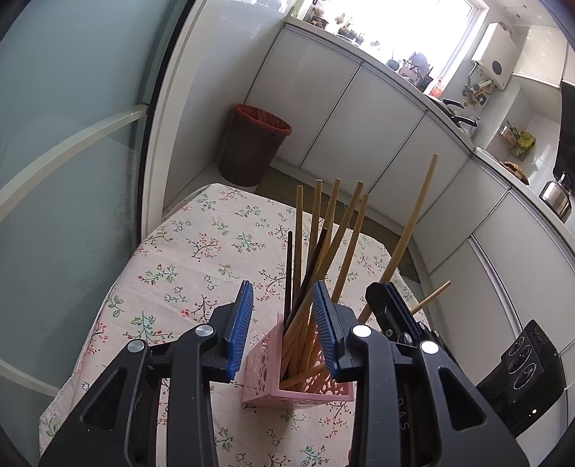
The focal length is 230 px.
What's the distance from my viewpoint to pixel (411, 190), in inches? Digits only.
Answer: 45.9
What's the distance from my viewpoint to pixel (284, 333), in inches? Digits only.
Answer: 7.1
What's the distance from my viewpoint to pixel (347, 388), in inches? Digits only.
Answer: 6.5
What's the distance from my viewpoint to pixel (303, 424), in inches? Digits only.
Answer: 8.1
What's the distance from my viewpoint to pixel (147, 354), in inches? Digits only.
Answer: 2.4
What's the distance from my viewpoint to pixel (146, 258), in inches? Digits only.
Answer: 10.6
